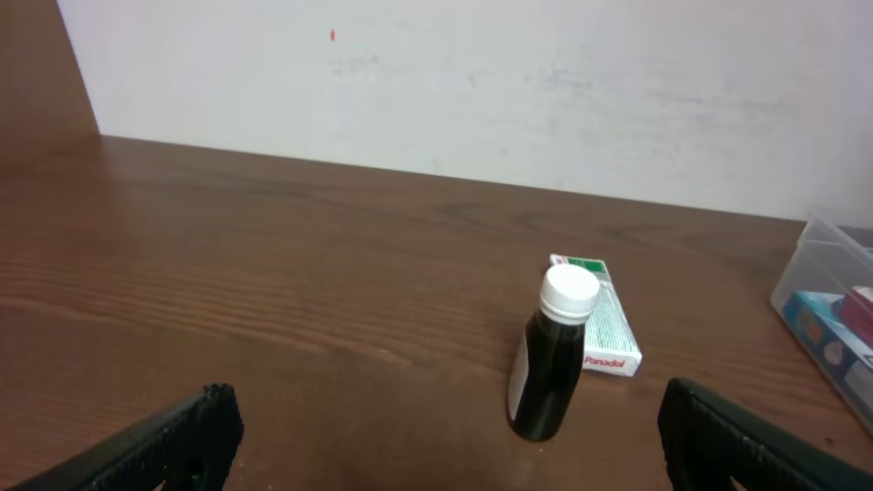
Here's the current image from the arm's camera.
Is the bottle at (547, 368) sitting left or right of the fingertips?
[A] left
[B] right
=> B
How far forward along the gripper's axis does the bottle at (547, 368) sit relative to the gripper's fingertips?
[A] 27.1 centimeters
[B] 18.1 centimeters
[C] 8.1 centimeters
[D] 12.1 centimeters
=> D
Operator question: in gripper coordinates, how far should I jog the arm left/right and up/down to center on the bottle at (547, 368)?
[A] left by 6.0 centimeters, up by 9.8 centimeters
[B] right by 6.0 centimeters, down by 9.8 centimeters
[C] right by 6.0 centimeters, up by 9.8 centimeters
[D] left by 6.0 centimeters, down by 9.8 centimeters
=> B
